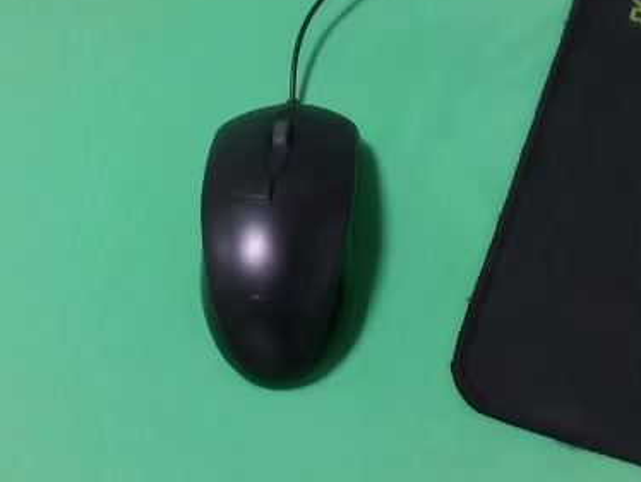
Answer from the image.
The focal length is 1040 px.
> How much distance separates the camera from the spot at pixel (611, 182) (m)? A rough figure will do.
The camera is 0.40 m from the spot at pixel (611, 182).
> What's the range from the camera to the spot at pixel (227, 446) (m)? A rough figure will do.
Looks like 0.36 m.
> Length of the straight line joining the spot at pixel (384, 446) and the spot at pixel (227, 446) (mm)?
Around 55 mm, point to point.
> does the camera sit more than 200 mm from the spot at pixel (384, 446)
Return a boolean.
true
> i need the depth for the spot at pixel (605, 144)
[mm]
It's roughly 407 mm from the lens.
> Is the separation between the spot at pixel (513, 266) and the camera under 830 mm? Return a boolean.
true
